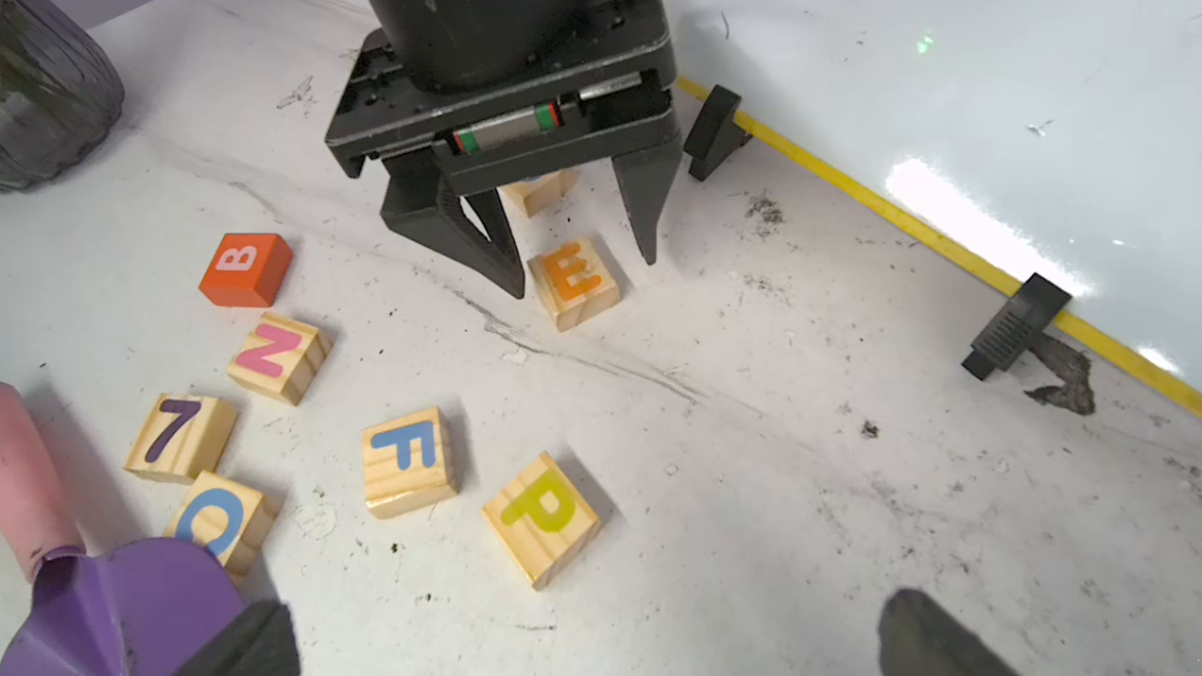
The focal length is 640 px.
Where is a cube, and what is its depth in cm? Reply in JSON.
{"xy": [187, 428], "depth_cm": 25.2}
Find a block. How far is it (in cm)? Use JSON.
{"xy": [540, 514], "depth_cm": 21.7}
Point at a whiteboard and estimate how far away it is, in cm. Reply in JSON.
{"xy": [1025, 85], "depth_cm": 22.4}
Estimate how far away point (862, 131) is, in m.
0.257
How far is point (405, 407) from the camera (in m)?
0.261
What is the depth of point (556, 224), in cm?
30.3
